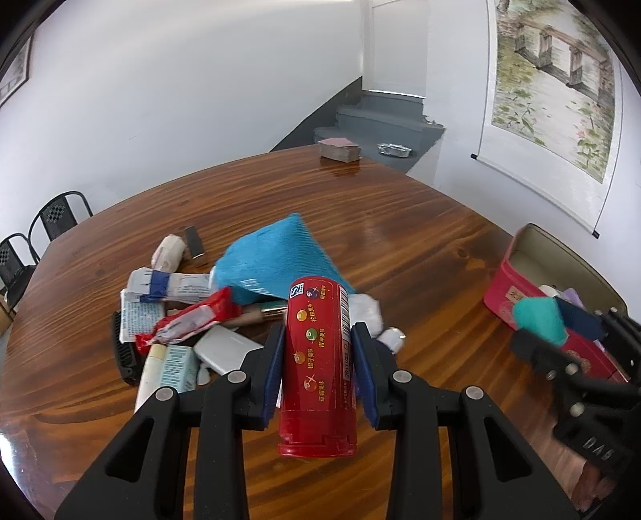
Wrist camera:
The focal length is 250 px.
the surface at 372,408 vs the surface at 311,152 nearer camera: The surface at 372,408
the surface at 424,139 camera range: 1183 mm
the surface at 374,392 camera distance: 72 mm
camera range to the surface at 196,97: 1222 mm
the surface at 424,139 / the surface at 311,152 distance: 906 mm
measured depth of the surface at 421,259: 295 mm
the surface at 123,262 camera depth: 311 mm
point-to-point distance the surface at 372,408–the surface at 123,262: 414 mm
